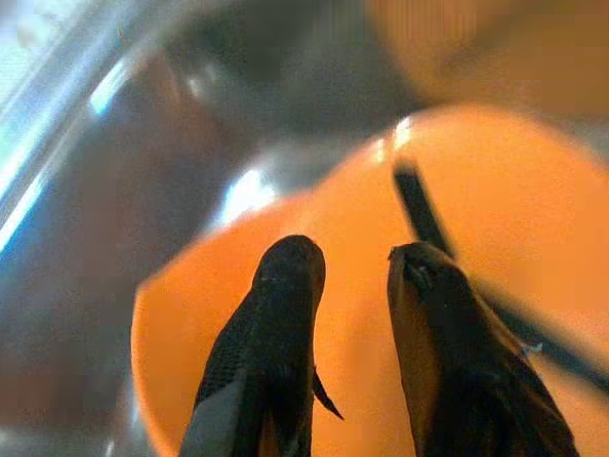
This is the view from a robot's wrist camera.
nearest pick (the surface at 194,193, the surface at 539,406) = the surface at 539,406
nearest pick (the surface at 450,52, the surface at 74,452) = the surface at 450,52
nearest pick (the surface at 94,268, the surface at 200,227) = the surface at 94,268
the surface at 82,119 distance from lens = 291 millimeters
the surface at 194,193 to the surface at 74,452 straight line = 199 millimeters
